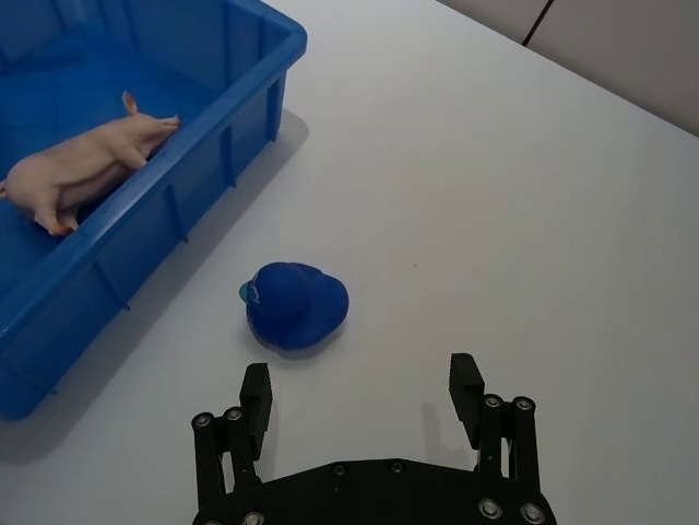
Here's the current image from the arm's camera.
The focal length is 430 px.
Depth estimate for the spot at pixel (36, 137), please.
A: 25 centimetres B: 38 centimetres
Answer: A: 25 centimetres
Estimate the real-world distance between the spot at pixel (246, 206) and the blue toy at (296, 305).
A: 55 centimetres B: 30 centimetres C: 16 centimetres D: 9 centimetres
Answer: D: 9 centimetres
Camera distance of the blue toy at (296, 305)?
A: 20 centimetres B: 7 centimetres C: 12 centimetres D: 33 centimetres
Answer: A: 20 centimetres
